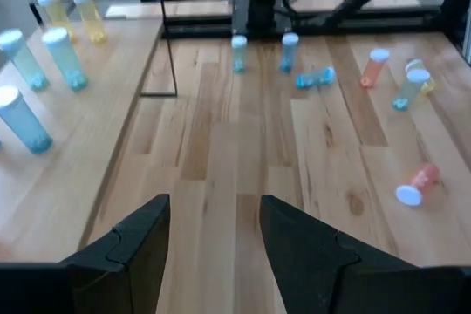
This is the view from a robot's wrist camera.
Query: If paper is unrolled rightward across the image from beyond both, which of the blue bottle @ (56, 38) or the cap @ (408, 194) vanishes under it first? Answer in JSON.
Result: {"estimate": "the blue bottle"}
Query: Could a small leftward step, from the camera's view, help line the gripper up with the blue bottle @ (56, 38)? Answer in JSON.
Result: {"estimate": "yes"}
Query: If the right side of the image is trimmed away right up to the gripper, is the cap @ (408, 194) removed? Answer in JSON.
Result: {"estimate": "yes"}
